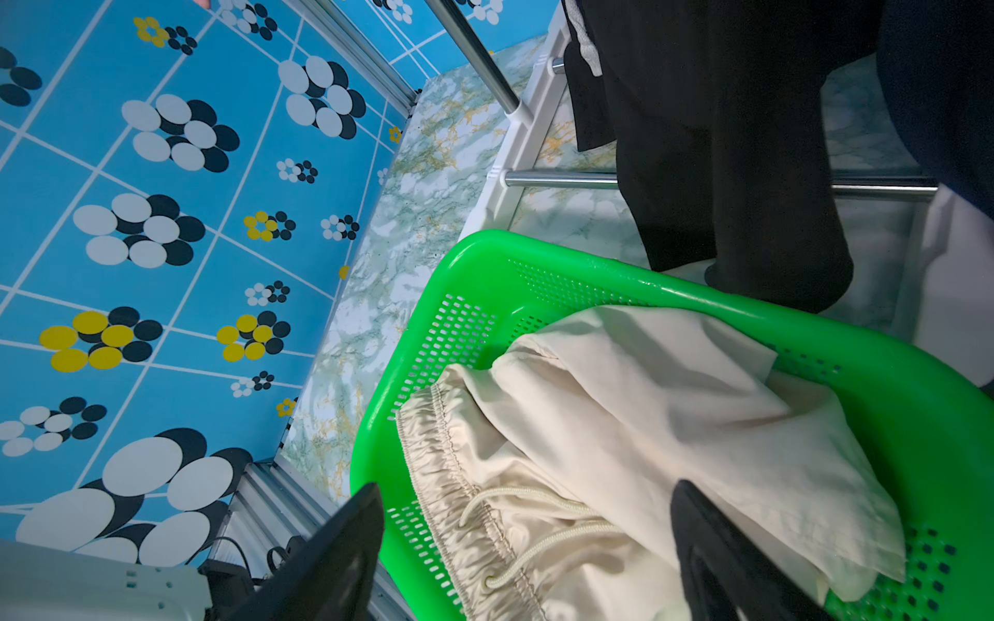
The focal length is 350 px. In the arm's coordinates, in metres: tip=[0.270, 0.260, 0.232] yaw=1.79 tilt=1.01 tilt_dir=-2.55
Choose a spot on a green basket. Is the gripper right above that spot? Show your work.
Green basket: at (509, 283)
Spot straight below the gripper: (629, 493)
Error right in the picture: about -0.113 m
Error up in the picture: about 0.178 m
Picture right, in the arm's axes = (cos(yaw), sin(yaw)) = (cos(1.79), sin(1.79)) = (-0.217, 0.976)
Picture up, in the arm's axes = (-sin(yaw), cos(yaw)) = (-0.976, -0.217)
Move = error right * picture right + error up * picture up = -0.113 * (-0.217, 0.976) + 0.178 * (-0.976, -0.217) = (-0.149, -0.149) m
Target = tip + move = (0.270, 0.260) + (-0.149, -0.149) = (0.121, 0.111) m
Distance to move = sqrt((-0.149)^2 + (-0.149)^2) = 0.211 m
Lined up (within 0.02 m)? 0.211 >= 0.02, so no
